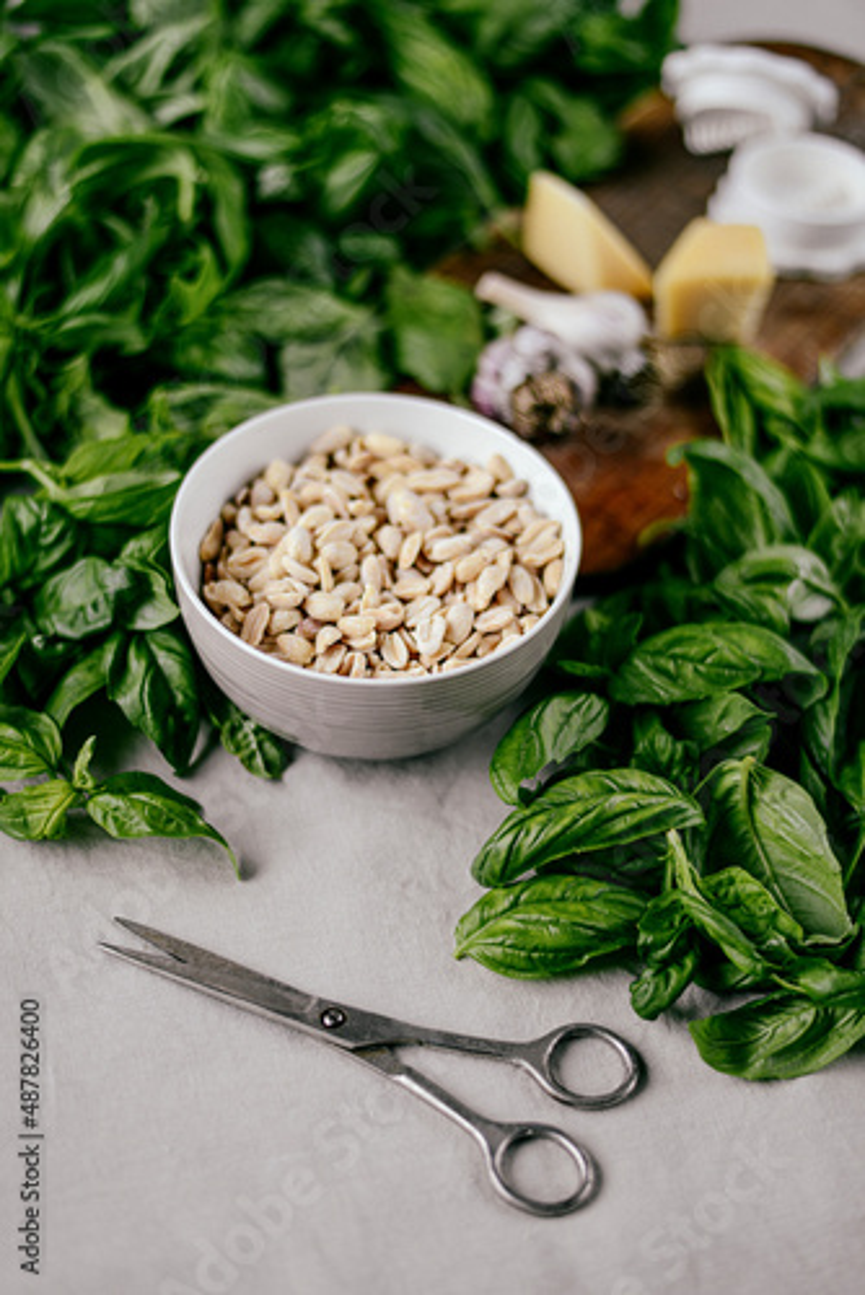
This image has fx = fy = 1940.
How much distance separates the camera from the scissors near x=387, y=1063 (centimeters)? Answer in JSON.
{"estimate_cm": 57.6}
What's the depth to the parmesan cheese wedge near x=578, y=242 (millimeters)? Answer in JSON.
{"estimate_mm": 812}
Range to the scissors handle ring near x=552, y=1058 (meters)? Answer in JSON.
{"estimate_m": 0.584}
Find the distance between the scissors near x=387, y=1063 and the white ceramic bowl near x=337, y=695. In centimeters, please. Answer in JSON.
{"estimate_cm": 11.3}
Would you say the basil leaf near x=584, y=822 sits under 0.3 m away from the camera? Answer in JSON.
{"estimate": false}
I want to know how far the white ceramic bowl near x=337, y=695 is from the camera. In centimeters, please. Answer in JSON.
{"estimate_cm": 60.2}
